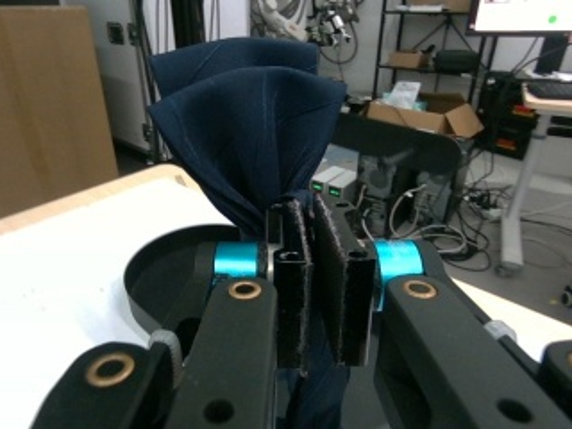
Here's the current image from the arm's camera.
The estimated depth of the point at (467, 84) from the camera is 2.81 m.
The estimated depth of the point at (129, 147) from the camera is 2.39 m.
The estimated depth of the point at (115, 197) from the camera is 0.58 m.
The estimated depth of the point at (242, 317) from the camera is 0.06 m.
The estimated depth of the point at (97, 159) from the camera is 1.91 m.
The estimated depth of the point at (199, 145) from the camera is 0.11 m.
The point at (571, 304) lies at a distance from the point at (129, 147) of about 2.32 m.
